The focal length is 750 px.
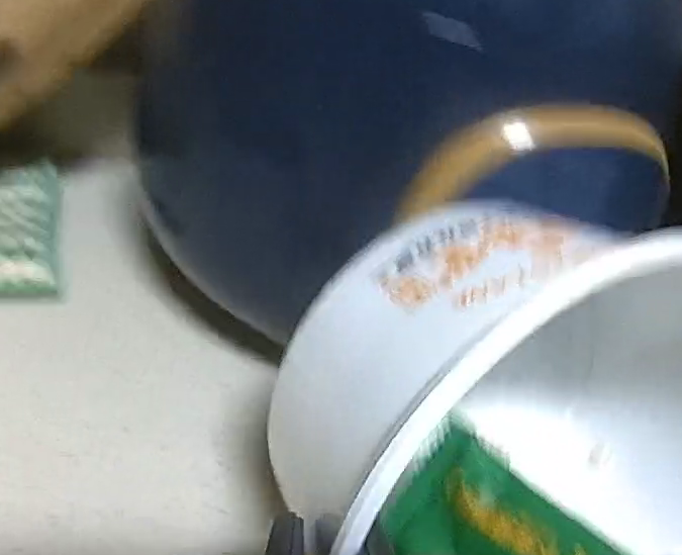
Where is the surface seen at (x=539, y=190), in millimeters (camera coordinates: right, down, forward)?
(60, -27, 222)

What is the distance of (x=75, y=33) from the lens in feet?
0.98

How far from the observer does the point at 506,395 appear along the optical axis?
218mm

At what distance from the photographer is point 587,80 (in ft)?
0.71

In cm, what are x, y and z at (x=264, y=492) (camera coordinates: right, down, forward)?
(-2.6, 7.3, 24.6)

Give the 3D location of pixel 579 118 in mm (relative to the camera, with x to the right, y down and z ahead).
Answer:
(72, -49, 216)

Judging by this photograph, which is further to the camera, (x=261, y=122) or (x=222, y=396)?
(x=222, y=396)

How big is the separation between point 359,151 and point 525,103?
0.05 meters

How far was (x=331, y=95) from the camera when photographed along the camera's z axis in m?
0.22

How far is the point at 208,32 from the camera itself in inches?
9.40

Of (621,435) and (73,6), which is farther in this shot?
(73,6)

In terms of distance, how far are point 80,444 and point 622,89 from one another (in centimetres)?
21.4

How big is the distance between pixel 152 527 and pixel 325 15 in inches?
6.49

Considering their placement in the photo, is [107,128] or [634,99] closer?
[634,99]

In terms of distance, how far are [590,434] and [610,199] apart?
77mm

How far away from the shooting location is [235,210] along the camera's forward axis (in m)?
0.25

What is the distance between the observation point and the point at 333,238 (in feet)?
0.77

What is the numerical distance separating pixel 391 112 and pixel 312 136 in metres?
0.03

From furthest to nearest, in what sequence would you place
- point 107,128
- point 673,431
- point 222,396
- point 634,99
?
point 107,128, point 222,396, point 634,99, point 673,431

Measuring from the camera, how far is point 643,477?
0.20 metres

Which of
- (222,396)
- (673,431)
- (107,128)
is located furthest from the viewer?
(107,128)

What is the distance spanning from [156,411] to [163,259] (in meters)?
0.10

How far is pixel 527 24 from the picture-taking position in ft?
0.67
